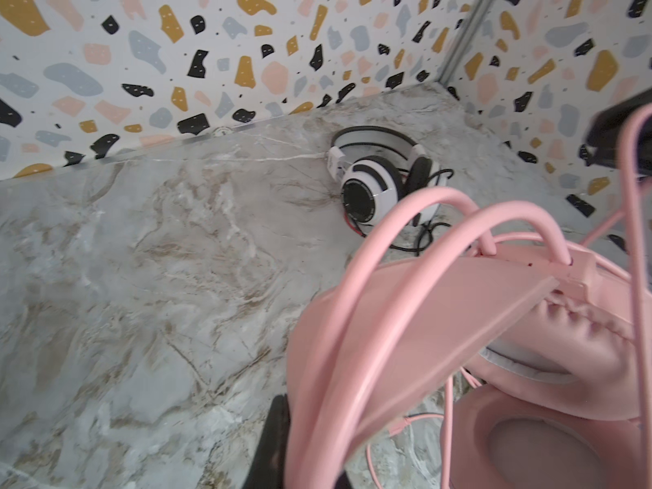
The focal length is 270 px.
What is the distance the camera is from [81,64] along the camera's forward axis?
1.152 ft

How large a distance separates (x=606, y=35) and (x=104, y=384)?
941mm

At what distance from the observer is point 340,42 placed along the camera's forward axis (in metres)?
0.556

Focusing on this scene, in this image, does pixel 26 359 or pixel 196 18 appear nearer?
pixel 26 359

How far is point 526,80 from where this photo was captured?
2.204 feet

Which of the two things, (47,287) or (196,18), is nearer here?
(47,287)

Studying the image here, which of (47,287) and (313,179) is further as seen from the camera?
(313,179)

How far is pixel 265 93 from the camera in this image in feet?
1.781

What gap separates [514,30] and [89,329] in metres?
0.939

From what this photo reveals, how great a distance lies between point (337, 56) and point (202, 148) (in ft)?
1.069

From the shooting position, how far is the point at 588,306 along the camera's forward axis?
122 mm

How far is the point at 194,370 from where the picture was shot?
30.6 cm

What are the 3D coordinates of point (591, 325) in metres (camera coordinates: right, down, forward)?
(0.107, 0.031, 0.121)

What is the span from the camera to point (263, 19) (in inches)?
17.60

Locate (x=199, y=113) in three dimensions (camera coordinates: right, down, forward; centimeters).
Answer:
(-23.6, -22.3, 49.5)

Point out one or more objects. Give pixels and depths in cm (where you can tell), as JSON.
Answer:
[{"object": "pink cable", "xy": [631, 212]}, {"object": "white headset", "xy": [370, 186], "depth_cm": 39.7}]

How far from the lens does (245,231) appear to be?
1.360ft

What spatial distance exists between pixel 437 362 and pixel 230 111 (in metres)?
0.570
